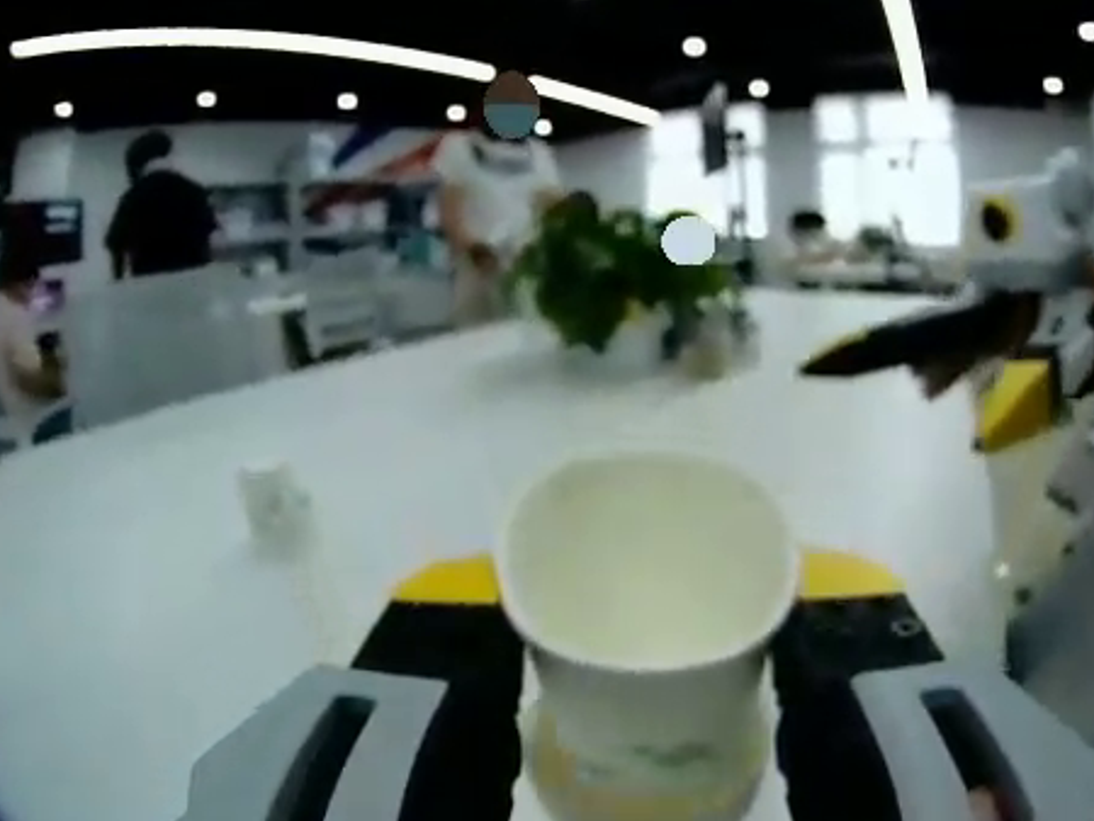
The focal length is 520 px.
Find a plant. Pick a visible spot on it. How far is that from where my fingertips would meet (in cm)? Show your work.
Where the fingertips would meet: at (617, 535), depth ≈ 12.4 cm
Plant: at (594, 270), depth ≈ 73.9 cm
Ahead = object depth - fingertip depth = 73.9 - 12.4 = 61.5 cm
Right of the fingertips ≈ -4.6 cm
Down from the fingertips ≈ -14.3 cm
Distance = √(ahead² + right² + down²) = √(61.5² + (-4.6)² + (-14.3)²) = 63.3 cm
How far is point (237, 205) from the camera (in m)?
3.812
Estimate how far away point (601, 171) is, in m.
6.506
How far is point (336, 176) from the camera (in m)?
4.728
